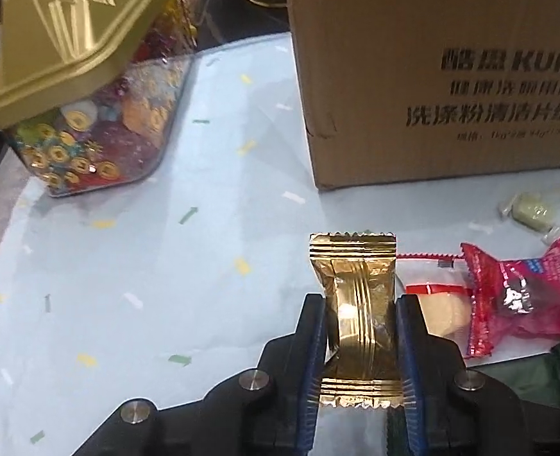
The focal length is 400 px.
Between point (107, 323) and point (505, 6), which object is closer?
point (505, 6)

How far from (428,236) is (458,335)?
0.06 metres

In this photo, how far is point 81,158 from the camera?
0.843 feet

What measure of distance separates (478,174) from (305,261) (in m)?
0.12

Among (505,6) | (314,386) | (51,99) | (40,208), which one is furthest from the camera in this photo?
(40,208)

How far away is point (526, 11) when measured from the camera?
0.432 feet

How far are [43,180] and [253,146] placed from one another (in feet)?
0.57

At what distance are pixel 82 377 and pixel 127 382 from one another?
3.2 centimetres

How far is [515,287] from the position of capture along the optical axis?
155 millimetres

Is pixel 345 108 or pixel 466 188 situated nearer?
pixel 345 108

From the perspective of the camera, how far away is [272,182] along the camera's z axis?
25.4 cm

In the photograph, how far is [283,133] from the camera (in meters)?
0.28

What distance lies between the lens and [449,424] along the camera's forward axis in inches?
2.63

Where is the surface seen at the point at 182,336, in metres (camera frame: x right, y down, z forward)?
(-0.053, 0.057, 0.202)

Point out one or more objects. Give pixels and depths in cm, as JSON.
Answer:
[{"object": "gold-wrapped snack", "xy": [358, 316], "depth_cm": 11.7}]

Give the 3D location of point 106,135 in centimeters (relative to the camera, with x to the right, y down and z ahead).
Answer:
(-12.3, -6.1, 25.0)

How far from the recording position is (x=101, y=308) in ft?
0.72

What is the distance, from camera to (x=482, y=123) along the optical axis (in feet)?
0.62
